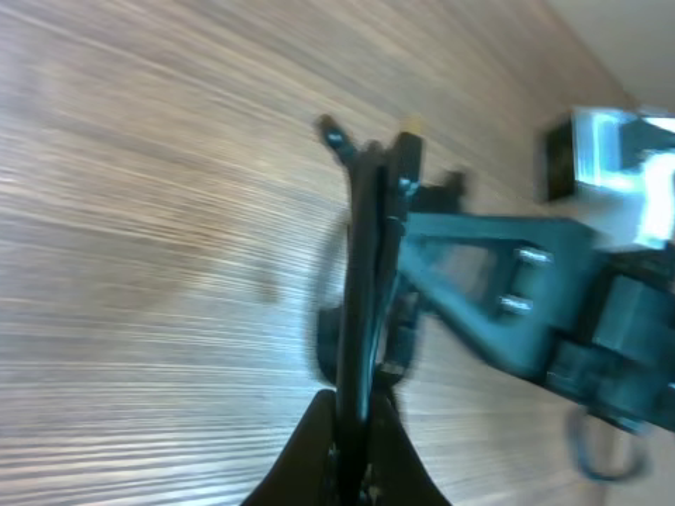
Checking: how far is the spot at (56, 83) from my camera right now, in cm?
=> 26.0 cm
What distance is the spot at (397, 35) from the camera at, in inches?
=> 16.2 in
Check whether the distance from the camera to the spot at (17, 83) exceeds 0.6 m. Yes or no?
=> No
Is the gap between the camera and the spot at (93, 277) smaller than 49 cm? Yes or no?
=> Yes
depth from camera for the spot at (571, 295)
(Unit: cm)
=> 17.5 cm
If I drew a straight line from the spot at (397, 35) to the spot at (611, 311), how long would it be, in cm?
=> 33.5 cm
